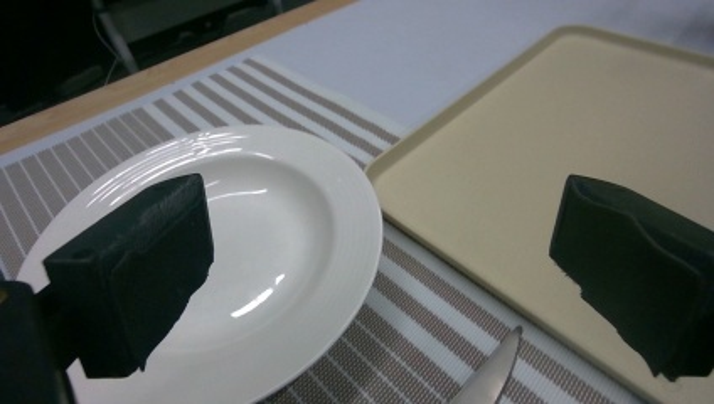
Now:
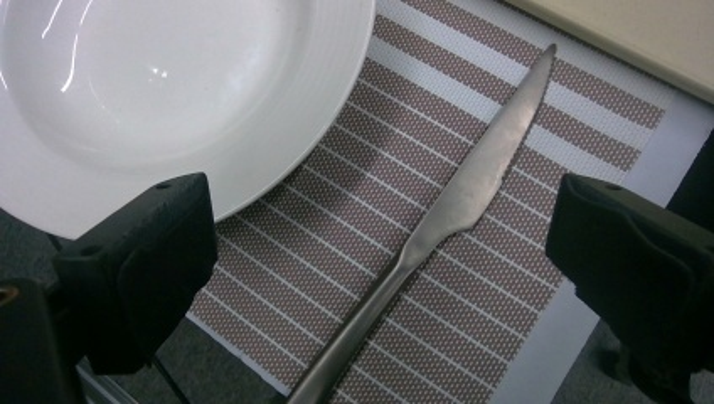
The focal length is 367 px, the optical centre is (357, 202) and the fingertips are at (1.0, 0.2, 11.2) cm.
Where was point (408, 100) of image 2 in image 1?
[393, 347]
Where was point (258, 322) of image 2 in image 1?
out of view
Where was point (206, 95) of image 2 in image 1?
[228, 304]
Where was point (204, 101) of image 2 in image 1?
[225, 309]
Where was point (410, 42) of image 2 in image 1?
[402, 299]
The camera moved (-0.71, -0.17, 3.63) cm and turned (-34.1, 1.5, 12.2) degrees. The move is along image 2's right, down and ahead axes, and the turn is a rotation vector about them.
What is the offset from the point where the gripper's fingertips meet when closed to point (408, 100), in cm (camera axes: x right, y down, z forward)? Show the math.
Same point in image 1: (393, 347)
Lens distortion: small
With the camera's turn undone = (393, 347) rotated by (34.1, -1.5, -12.2) degrees = (387, 112)
Parallax in x = 387 - 408 = -21 px
Pixels from centre = 387 - 357 = 30 px
Depth = (focal length * move right - pixels from centre * move ahead) / parallax = (367 * (-0.71) - 30 * 3.63) / (-21) = (-260.57 - 108.9) / (-21) = -369.47 / (-21) = 17.6 cm
Right of the camera = (x - centre x) * depth / focal length = (408 - 357) * 17.6 / 367 = 2.4 cm
Down from the camera = (y - centre y) * depth / focal length = (100 - 202) * 17.6 / 367 = -4.9 cm
From the fingertips = (right, down, depth) - fingertips = (2.4, -4.9, 17.6) - (1.0, 0.2, 11.2) = (1.4, -5.1, 6.4) cm
Would closing now pinch that exact spot? no
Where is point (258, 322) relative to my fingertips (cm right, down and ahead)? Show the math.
Same point in image 1: out of view, so can't triangulate
Depth ~ 17.6 cm
Right of the camera = (x - centre x) * depth / focal length = (258 - 357) * 17.6 / 367 = -4.7 cm
Down from the camera = (y - centre y) * depth / focal length = (322 - 202) * 17.6 / 367 = 5.8 cm
From the fingertips = (right, down, depth) - fingertips = (-4.7, 5.8, 17.6) - (1.0, 0.2, 11.2) = (-5.7, 5.6, 6.4) cm
Would closing now pinch that exact spot? no
